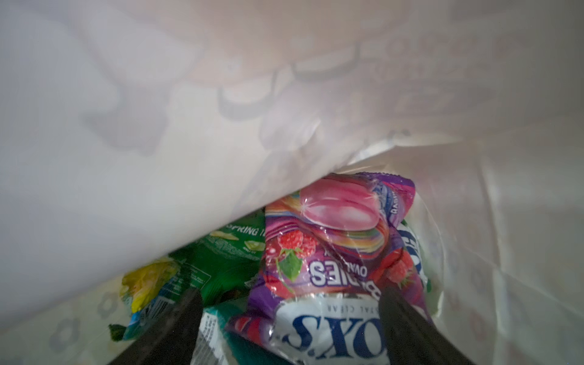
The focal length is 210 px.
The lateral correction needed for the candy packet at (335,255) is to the right.
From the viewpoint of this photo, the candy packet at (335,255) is 119 millimetres away.
